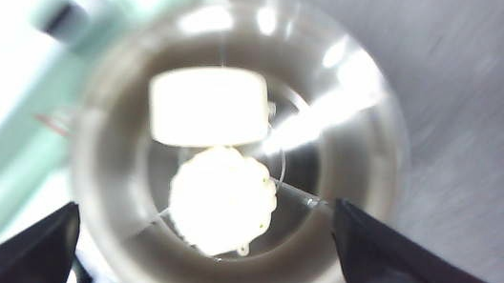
What's the approach-axis offset to the smooth block from the fingertips? Reply in plain English.
Ignoring sideways offset, the smooth block is ahead of the fingertips along the gripper's pointing direction by 3.8 in.
